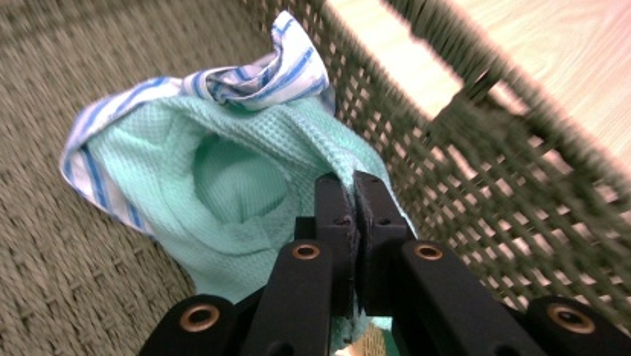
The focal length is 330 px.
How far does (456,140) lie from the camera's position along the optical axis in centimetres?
13.9

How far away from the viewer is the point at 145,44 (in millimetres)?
219

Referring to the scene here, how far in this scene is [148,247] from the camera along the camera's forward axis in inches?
6.83

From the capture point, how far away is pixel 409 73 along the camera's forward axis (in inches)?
10.13

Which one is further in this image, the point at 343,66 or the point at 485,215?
the point at 343,66

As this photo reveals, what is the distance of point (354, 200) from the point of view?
9.6 centimetres

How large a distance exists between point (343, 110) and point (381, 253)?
0.14 metres

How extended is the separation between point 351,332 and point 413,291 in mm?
29

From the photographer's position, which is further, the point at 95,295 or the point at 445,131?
the point at 95,295

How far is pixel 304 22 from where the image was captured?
7.41 inches

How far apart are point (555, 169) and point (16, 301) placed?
9.22 inches

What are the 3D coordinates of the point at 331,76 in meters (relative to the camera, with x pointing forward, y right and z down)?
(0.194, 0.009, -0.059)

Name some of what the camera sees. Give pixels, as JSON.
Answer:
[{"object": "mint-green waffle cloth", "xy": [224, 178]}]

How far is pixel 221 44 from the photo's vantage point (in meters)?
0.23

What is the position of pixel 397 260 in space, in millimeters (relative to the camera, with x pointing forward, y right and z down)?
(74, 18, 19)

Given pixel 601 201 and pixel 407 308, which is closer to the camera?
pixel 407 308

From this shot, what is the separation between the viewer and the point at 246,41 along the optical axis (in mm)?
234

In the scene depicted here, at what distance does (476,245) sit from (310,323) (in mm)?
146
